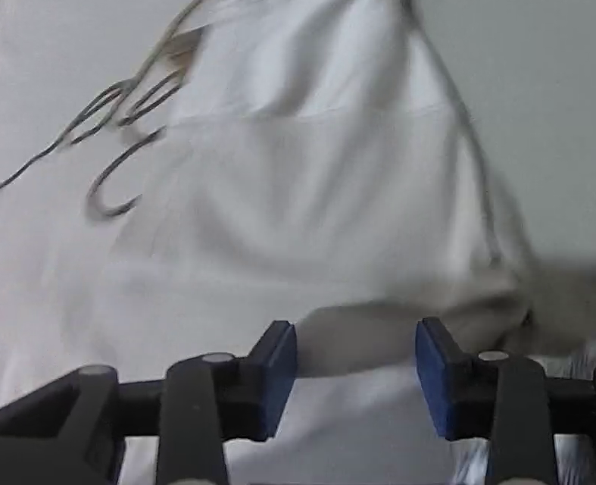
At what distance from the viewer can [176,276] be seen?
0.195 m

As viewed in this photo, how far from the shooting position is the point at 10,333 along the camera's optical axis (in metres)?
0.212

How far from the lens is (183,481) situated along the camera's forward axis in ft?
0.205

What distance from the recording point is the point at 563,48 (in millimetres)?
149

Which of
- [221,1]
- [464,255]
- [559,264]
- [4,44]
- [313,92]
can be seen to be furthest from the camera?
[4,44]

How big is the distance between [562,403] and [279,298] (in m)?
0.109

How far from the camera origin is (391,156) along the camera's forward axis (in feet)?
0.657

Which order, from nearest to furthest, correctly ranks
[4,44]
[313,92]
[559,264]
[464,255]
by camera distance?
[559,264], [464,255], [313,92], [4,44]

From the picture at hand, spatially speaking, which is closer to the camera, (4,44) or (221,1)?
(221,1)

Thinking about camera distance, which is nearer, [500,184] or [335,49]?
[500,184]

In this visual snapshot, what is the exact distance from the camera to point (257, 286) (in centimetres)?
18.3

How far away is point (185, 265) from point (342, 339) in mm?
63

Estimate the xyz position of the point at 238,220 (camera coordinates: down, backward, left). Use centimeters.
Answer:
(-0.8, -19.8, 2.1)

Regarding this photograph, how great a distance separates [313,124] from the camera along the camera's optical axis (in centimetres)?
21.1

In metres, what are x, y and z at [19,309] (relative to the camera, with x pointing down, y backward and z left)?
(0.030, -0.217, 0.118)

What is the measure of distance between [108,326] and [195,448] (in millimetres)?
138

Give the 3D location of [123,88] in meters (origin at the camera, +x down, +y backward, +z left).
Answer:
(-0.079, -0.278, 0.093)

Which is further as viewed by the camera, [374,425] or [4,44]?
[4,44]

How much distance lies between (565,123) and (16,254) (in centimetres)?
22.8

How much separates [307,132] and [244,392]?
0.134 m

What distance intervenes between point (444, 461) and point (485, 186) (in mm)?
88

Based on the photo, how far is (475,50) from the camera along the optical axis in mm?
195

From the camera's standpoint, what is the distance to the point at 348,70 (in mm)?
223
